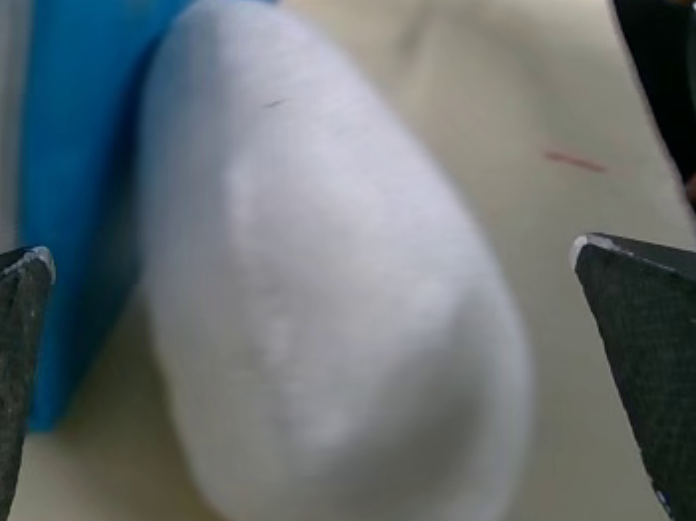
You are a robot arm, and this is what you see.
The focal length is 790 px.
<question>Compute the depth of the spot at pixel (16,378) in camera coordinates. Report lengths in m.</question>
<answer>0.087 m.</answer>
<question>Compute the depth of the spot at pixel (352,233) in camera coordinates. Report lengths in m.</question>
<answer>0.095 m.</answer>
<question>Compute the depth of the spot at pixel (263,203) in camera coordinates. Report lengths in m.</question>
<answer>0.097 m.</answer>
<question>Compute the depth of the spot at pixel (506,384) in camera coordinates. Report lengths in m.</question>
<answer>0.103 m.</answer>
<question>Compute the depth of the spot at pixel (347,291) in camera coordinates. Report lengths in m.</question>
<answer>0.095 m.</answer>
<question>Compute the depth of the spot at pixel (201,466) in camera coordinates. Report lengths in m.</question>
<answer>0.107 m.</answer>
